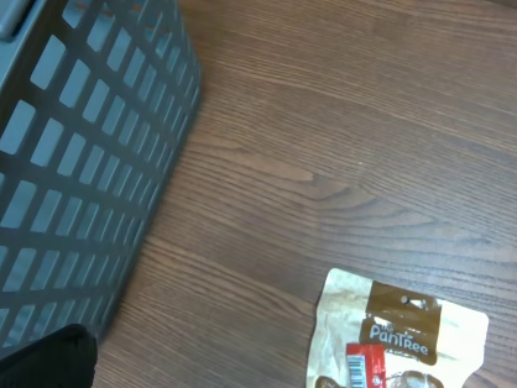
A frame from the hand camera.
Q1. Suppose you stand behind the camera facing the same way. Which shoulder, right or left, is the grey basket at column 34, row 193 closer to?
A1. left

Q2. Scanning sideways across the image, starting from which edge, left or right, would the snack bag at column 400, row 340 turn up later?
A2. left

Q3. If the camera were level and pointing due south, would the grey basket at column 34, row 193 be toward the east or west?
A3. east

